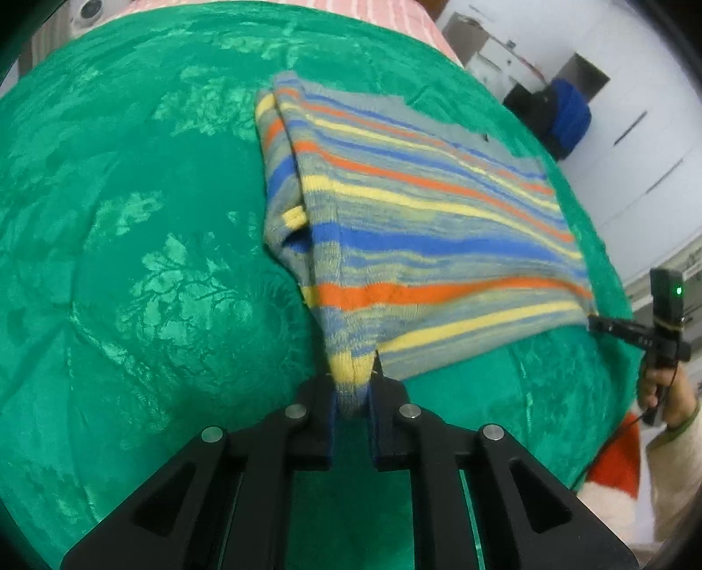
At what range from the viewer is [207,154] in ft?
0.450

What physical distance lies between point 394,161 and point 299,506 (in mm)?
200

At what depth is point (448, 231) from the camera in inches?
5.41

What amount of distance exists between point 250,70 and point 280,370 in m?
0.286

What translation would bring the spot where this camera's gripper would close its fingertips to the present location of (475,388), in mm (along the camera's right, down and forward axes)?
(74, 22, 4)

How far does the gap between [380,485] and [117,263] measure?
16.1cm

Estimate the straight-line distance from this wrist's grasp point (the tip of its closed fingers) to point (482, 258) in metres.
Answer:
0.093

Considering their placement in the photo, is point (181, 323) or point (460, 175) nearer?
point (181, 323)

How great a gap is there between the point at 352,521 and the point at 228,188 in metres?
0.179

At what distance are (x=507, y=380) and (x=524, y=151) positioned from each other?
1.465 ft

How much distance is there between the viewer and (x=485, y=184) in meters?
0.215

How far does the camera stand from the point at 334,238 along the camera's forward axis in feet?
0.348

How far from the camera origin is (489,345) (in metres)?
0.133

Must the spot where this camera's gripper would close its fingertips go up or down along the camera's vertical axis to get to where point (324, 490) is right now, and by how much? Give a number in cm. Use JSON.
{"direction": "down", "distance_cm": 5.0}

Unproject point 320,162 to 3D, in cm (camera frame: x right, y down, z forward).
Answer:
(-1.3, -6.3, 12.3)

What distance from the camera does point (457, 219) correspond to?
0.486ft

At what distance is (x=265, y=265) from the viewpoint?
0.123 m

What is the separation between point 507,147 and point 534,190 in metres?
0.113

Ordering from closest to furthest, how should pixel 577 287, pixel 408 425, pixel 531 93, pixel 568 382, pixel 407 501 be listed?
pixel 408 425
pixel 407 501
pixel 568 382
pixel 577 287
pixel 531 93

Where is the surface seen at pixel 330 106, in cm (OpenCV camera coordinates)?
(-1.3, -15.2, 18.7)

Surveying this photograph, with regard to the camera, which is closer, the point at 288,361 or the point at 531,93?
the point at 288,361

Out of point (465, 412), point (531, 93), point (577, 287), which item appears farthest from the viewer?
point (531, 93)

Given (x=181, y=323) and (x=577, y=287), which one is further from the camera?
(x=577, y=287)

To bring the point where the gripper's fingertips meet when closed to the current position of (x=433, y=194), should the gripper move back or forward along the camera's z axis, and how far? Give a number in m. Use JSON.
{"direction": "forward", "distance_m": 0.025}

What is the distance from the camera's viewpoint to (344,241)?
109 millimetres

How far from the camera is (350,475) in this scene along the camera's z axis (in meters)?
0.097

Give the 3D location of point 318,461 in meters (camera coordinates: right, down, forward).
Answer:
(-0.008, 0.046, 0.061)
